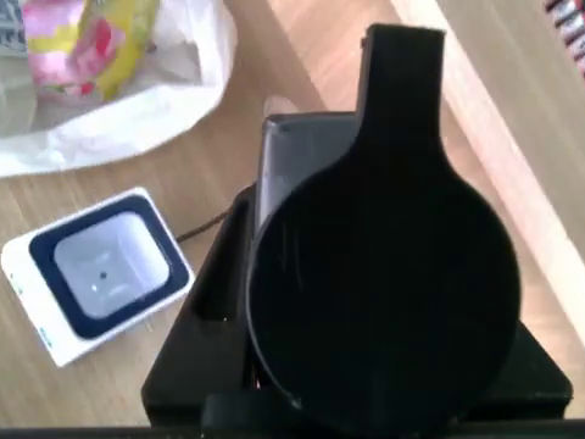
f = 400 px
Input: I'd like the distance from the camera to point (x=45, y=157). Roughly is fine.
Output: 33 cm
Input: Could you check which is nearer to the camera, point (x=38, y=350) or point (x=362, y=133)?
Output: point (x=362, y=133)
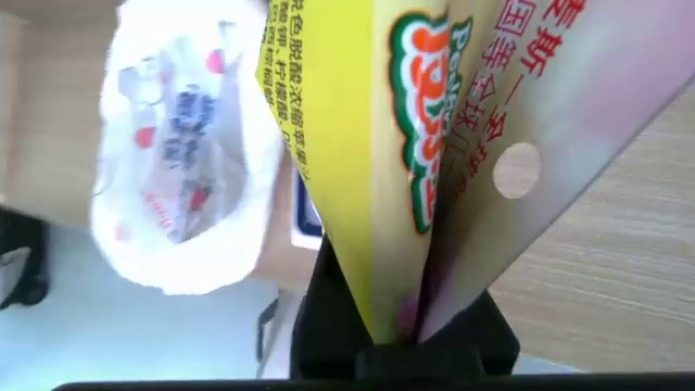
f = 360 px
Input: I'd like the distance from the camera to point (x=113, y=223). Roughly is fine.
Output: 40 cm
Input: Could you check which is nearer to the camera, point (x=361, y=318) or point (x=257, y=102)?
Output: point (x=361, y=318)
